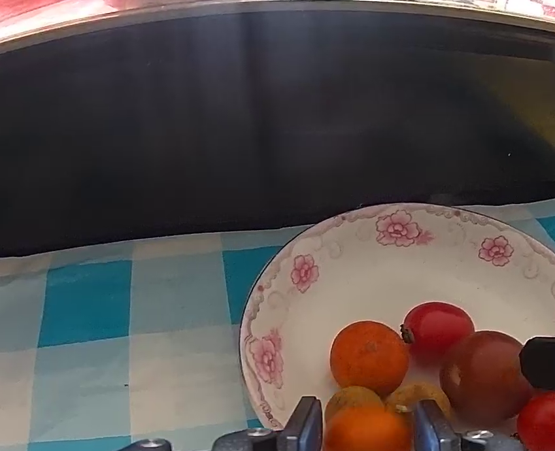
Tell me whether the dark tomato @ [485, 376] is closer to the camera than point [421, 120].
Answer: Yep.
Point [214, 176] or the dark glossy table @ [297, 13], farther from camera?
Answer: Point [214, 176].
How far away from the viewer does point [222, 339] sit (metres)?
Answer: 0.246 metres.
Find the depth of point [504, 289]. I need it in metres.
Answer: 0.247 metres.
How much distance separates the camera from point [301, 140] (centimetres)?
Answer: 27.6 centimetres.
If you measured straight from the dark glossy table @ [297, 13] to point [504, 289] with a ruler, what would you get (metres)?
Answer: 0.183 metres.
